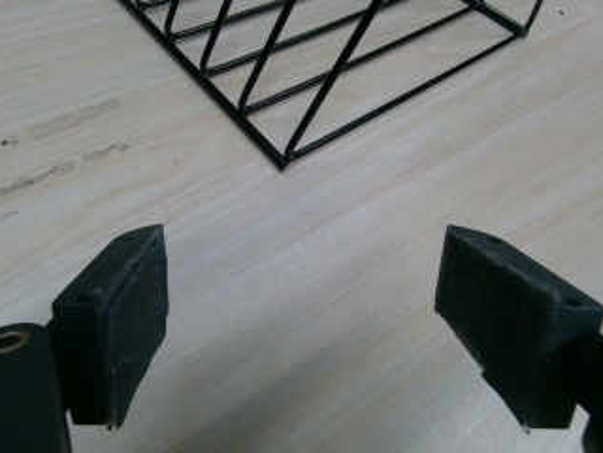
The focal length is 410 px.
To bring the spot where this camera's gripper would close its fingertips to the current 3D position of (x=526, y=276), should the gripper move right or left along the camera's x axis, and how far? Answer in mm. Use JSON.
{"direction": "right", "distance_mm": 40}

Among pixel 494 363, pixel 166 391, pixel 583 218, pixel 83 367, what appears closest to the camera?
pixel 83 367

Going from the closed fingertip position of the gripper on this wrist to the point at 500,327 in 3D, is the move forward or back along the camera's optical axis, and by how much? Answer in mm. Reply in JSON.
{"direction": "back", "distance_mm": 32}

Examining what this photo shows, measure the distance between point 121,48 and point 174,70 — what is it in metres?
0.03

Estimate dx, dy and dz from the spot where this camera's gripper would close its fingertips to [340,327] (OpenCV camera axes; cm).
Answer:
(1.3, 2.7, 2.8)

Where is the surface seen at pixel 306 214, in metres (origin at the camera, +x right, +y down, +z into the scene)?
(0.001, -0.005, 0.164)

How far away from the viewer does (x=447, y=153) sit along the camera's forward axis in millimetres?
195

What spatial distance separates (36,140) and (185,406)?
12.4 centimetres

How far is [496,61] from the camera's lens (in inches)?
9.51

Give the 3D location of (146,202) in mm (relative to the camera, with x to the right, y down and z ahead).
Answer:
(-60, -9, 154)

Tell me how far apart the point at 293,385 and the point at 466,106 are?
16.6 centimetres

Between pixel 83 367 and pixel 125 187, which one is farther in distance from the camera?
pixel 125 187

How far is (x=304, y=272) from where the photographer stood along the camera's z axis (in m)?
0.15

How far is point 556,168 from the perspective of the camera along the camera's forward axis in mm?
201

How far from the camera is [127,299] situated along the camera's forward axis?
0.07m

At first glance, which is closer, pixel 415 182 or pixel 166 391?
pixel 166 391

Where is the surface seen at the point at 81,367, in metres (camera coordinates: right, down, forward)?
(-0.036, 0.023, 0.064)

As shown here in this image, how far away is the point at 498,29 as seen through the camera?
0.851ft

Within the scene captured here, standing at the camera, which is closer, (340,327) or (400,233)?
(340,327)

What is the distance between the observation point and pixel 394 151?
19.0 centimetres

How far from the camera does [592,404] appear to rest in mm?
69

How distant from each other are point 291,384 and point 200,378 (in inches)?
1.12

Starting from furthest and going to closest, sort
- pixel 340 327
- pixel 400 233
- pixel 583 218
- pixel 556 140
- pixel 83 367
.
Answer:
pixel 556 140, pixel 583 218, pixel 400 233, pixel 340 327, pixel 83 367

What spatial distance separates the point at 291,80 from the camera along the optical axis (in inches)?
8.08

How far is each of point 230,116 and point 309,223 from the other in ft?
0.21

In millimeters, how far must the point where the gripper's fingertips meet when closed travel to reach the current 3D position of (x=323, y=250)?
44
